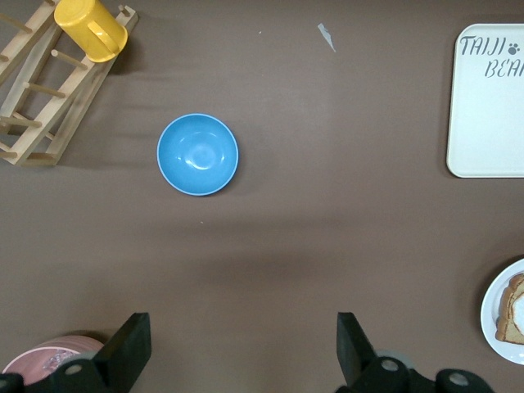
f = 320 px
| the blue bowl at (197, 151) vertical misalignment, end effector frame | up 0.114 m |
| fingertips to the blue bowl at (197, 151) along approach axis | 0.406 m |
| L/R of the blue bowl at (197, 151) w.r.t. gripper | left |
